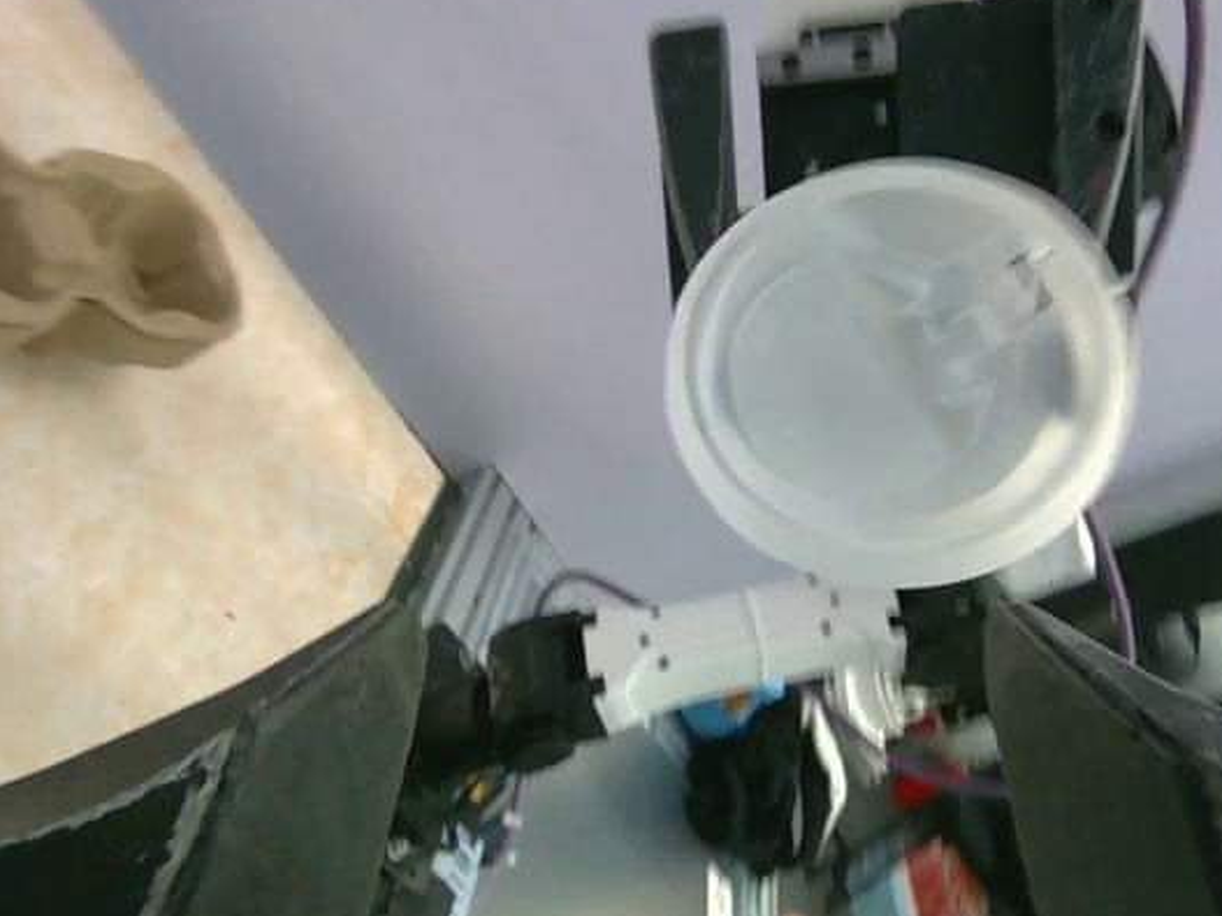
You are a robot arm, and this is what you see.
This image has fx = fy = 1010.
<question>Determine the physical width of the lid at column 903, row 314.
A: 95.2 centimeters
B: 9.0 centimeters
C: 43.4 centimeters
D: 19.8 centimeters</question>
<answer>B</answer>
